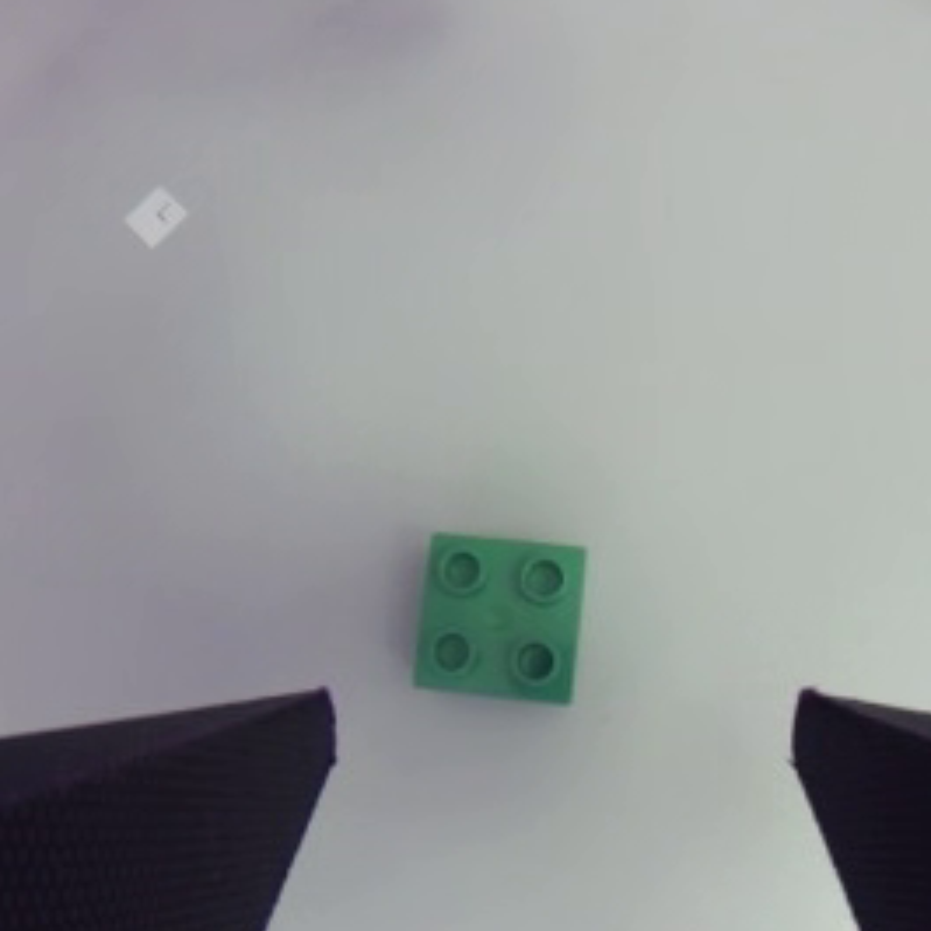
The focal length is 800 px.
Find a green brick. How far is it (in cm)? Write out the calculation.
Pixel: (502, 610)
Edge pixels: (420, 609), (580, 626)
Apparent size = √((580 - 420)² + (626 - 609)²) = 161 px
Physical size ≈ 3.2 cm
Distance = focal length × physical size / apparent size = 800 × 3.2 / 161 = 15.9 cm
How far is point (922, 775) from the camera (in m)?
0.079
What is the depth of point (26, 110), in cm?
21.7
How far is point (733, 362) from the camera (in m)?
0.188
